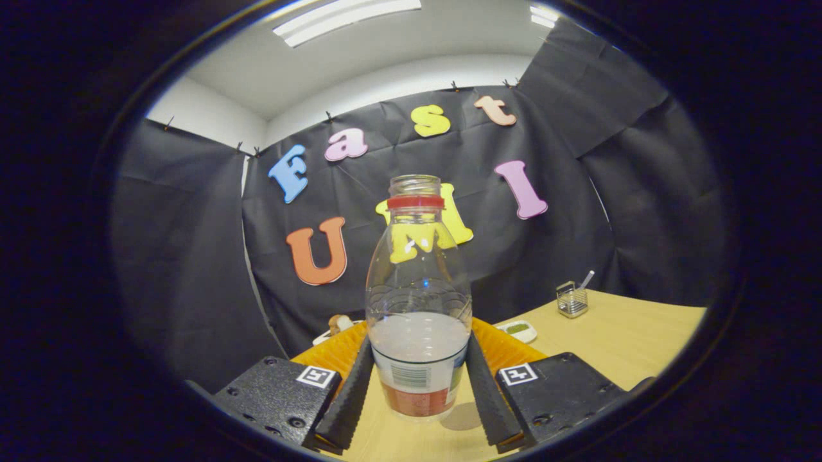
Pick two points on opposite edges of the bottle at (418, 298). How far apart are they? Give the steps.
Actual size ~ 5.6 cm
Edge pixels: (366, 298), (471, 298)
Size in the image = 471 - 366 = 105 px
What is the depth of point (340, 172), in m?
0.92
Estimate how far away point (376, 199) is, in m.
0.88
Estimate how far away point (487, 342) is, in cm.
10.1
